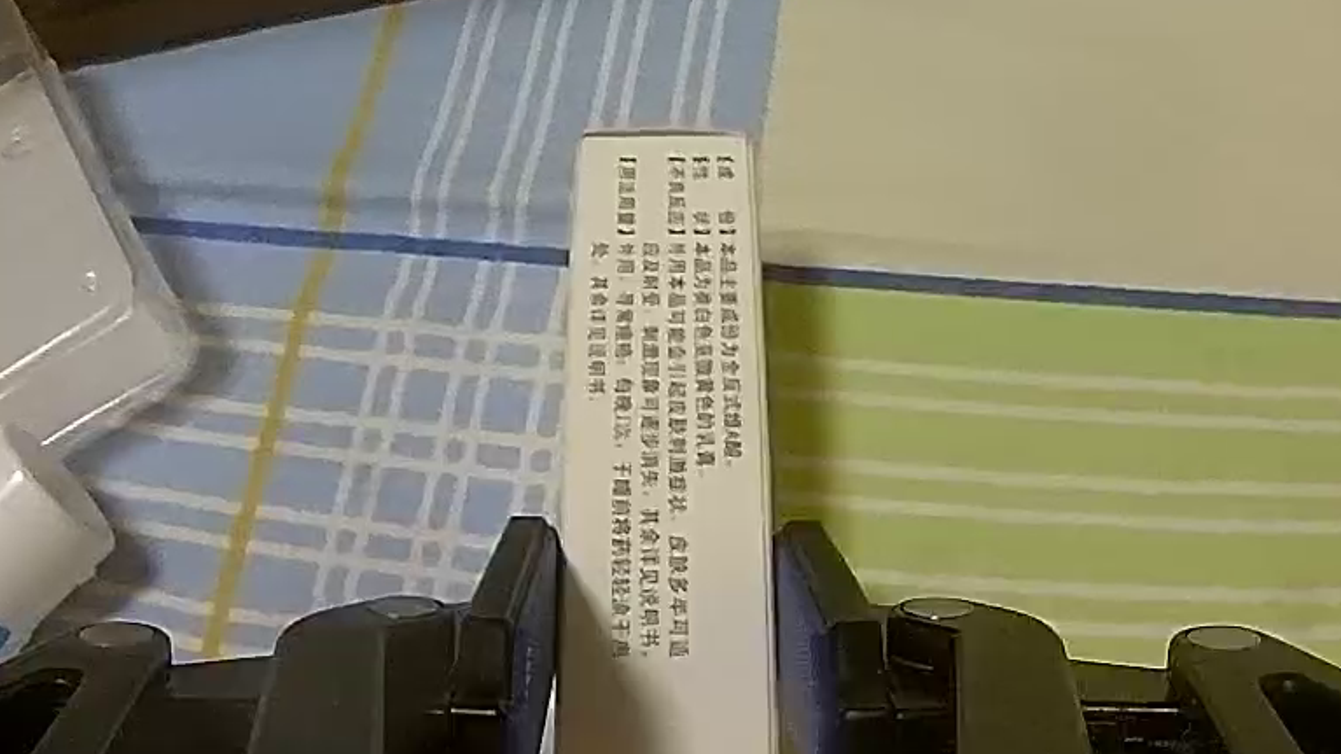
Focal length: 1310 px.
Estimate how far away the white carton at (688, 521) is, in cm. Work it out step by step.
Physical size ≈ 2.3 cm
Edge pixels: (555, 521), (773, 521)
Size in pixels = 773 - 555 = 218 px
Distance = focal length × physical size / size in pixels = 1310 × 2.3 / 218 = 13.8 cm
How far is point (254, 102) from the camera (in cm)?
24.6
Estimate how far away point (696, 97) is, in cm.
23.8
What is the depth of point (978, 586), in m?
0.189
